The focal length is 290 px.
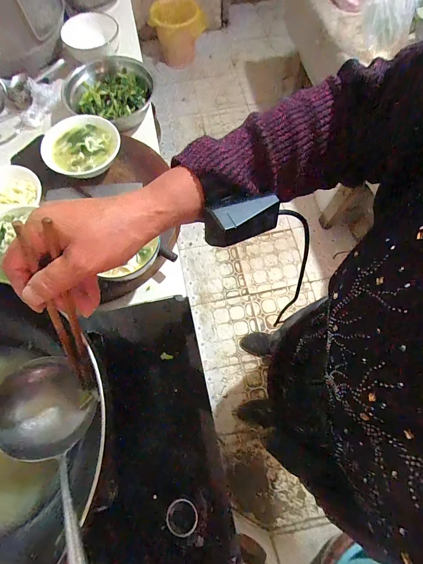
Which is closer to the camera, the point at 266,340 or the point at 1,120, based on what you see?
the point at 1,120

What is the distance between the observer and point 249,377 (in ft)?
4.09

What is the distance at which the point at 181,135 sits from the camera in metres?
1.70

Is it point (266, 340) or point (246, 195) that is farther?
point (266, 340)

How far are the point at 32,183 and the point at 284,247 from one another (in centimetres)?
112.0

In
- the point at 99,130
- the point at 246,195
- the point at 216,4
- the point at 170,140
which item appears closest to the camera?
the point at 246,195

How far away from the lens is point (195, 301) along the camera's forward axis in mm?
1345

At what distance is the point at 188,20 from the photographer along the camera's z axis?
1.61 m

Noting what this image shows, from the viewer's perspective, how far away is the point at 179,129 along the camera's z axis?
1.67 meters

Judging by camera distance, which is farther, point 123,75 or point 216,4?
point 216,4

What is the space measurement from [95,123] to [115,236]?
49.5cm

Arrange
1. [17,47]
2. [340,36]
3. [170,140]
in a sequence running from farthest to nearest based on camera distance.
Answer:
[170,140], [340,36], [17,47]

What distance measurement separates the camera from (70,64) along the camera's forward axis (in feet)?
2.42

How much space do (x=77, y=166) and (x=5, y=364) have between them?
37.3cm

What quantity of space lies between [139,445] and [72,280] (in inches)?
12.60

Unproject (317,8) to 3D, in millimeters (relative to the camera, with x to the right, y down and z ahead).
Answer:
(369, -956, 1024)

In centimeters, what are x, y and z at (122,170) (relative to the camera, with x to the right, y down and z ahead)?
(-18.4, -22.9, 60.3)

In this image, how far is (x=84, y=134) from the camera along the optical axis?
59.0 centimetres

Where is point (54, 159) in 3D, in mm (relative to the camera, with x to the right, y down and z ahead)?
(-303, -236, 566)

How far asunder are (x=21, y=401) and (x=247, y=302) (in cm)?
109.2

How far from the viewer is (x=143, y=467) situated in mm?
422

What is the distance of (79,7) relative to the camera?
2.745ft

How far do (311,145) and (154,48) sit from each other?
6.723ft
